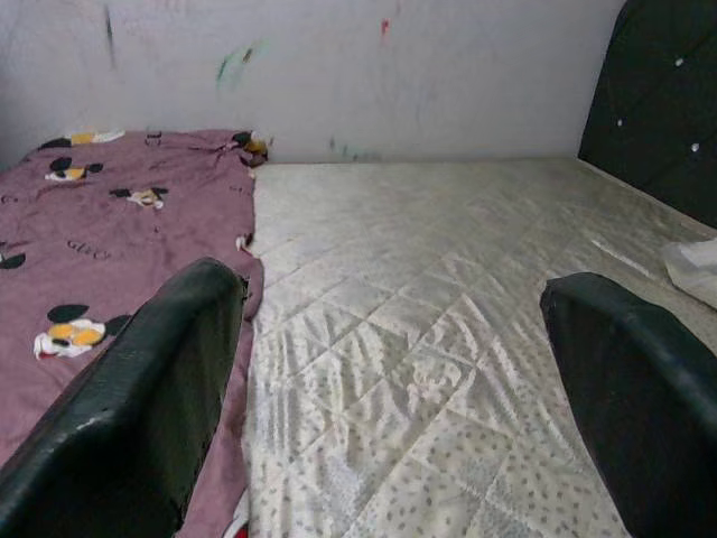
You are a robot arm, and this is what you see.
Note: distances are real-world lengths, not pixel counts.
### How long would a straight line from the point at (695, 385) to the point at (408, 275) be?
I get 817 millimetres.

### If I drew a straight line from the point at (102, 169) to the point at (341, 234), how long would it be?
It's about 640 millimetres.

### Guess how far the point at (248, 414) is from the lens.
Around 579 millimetres.

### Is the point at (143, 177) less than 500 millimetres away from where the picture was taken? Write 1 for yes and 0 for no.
0

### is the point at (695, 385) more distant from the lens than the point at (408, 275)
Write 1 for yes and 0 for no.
0

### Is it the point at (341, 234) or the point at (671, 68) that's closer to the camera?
The point at (341, 234) is nearer the lens.

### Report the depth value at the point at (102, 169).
Estimated at 1145 millimetres.

